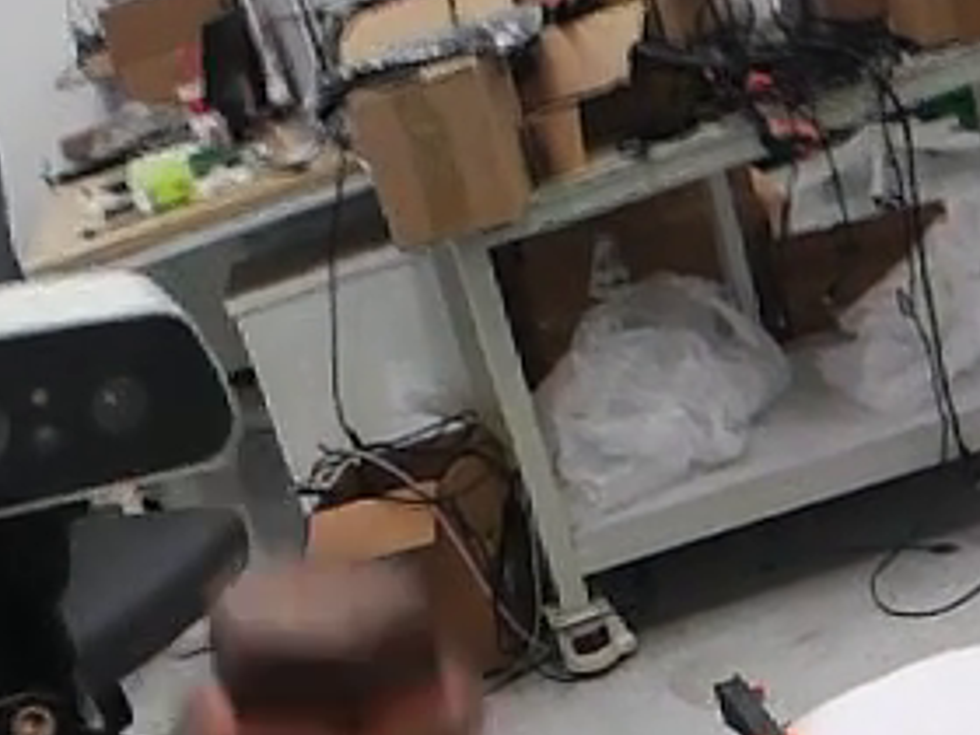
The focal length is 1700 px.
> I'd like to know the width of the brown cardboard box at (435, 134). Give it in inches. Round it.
The brown cardboard box at (435, 134): about 7 in.
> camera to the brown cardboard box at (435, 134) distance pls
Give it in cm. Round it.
Roughly 208 cm.
